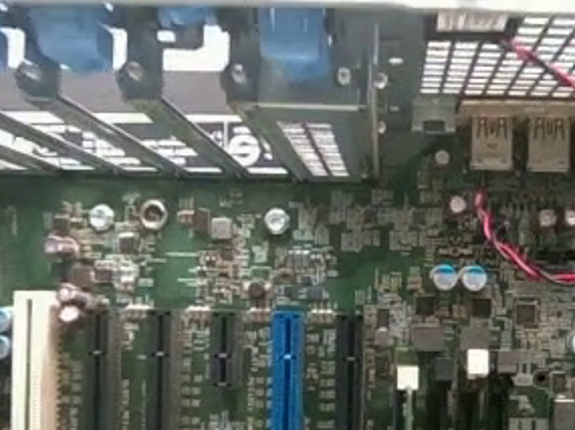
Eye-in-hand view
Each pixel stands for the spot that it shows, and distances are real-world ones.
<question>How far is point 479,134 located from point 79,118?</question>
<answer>0.123 meters.</answer>
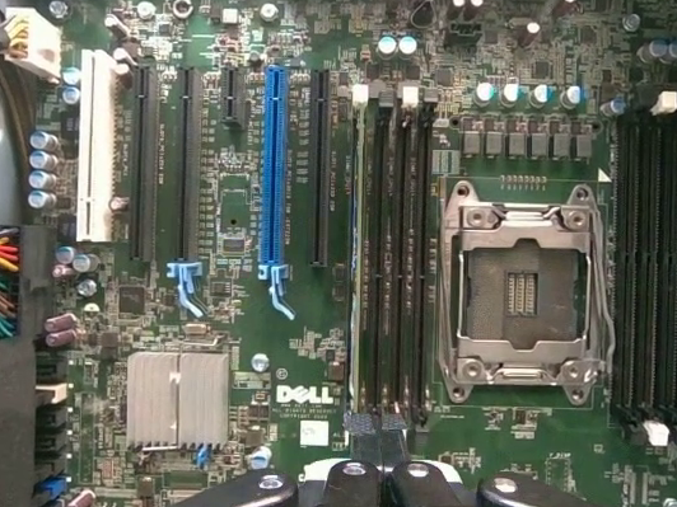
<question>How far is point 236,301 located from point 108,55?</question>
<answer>0.134 meters.</answer>
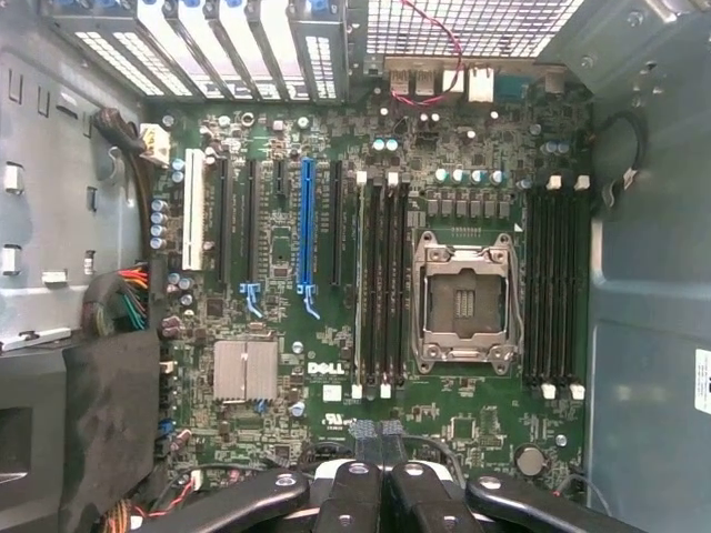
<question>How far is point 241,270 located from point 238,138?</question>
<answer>0.099 meters.</answer>
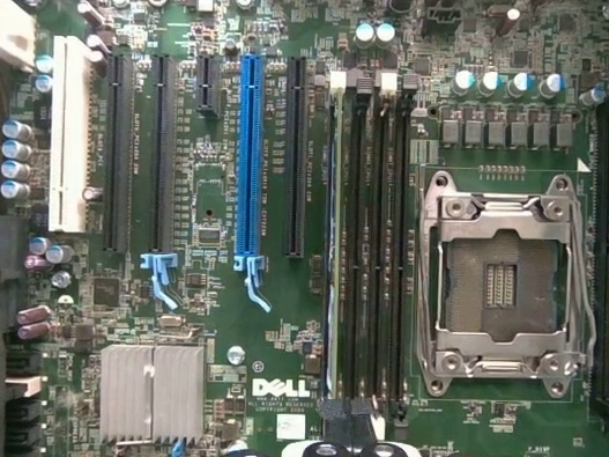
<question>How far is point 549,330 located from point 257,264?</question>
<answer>0.139 meters.</answer>
